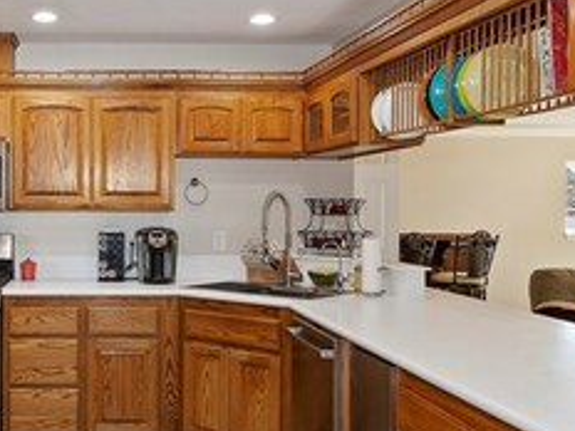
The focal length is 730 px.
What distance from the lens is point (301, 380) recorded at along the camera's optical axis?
3.47 m

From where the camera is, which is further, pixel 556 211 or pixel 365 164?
pixel 556 211

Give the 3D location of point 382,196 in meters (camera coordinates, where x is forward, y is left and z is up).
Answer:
(4.95, -0.55, 0.12)

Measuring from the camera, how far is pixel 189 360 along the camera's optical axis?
4.04 m

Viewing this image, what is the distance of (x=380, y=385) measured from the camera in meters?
2.58

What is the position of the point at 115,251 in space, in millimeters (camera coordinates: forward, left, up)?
(4452, 1077, -227)

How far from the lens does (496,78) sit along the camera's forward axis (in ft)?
9.19

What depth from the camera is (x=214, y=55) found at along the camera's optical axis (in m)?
4.76

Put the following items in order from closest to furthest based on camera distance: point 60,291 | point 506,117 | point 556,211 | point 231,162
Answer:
point 506,117 → point 60,291 → point 231,162 → point 556,211

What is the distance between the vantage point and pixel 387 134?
12.0 ft

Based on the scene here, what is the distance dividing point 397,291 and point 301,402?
2.74 ft

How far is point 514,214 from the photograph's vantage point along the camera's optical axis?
9060mm

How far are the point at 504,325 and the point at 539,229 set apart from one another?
20.9 feet

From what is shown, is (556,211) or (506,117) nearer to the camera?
(506,117)

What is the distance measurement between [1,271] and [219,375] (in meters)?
1.56

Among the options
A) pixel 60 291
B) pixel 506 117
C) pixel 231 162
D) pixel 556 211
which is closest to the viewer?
pixel 506 117

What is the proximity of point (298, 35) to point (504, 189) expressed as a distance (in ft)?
16.4

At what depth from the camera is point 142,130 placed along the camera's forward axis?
4.31m

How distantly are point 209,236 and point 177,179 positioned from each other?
1.39 feet

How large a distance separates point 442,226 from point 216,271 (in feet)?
15.0

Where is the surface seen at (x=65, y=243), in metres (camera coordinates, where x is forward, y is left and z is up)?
(4.53, 1.43, -0.19)

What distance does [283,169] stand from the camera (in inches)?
192
